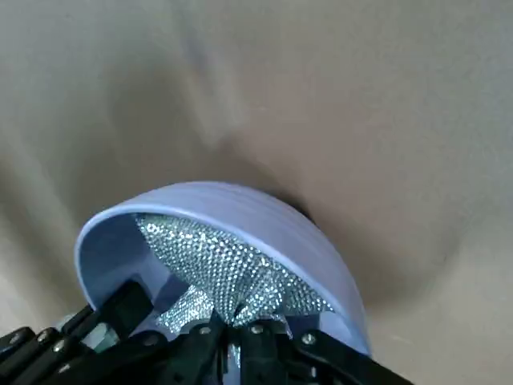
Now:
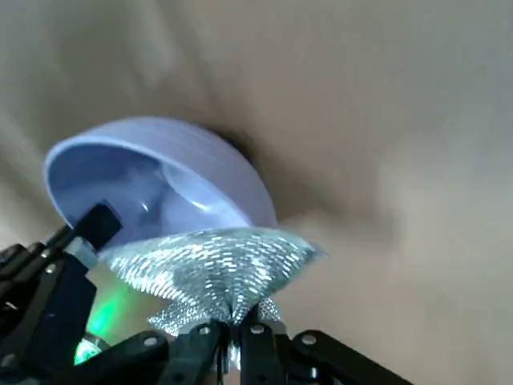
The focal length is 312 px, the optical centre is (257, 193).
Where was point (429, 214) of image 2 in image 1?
out of view
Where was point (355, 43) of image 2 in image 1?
[494, 99]
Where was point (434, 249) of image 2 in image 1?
out of view
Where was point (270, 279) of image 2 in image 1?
moved
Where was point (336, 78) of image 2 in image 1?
[459, 141]
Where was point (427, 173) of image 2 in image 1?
out of view
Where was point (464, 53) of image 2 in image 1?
out of view
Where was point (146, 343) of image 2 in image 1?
on the gripper
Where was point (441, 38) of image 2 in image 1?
out of view
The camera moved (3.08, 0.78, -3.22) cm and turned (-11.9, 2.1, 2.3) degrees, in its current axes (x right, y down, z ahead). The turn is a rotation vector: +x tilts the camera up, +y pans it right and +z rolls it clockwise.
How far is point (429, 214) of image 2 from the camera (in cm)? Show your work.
Same point in image 1: out of view, so can't triangulate
Depth ~ 16.9 cm
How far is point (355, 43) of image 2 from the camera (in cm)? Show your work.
Same point in image 1: (494, 99)
Lens distortion: small
Corrected for the turn = (494, 99) rotated by (11.9, -2.1, -2.3) degrees = (492, 16)
Shift in x = 492 - 355 = 137 px
Pixels from centre = 492 - 257 = 235 px
Depth = (focal length * move right - pixels from centre * move ahead) / shift = (312 * 3.08 - 235 * (-3.22)) / 137 = (960.96 - (-756.7)) / 137 = 1717.66 / 137 = 12.5 cm
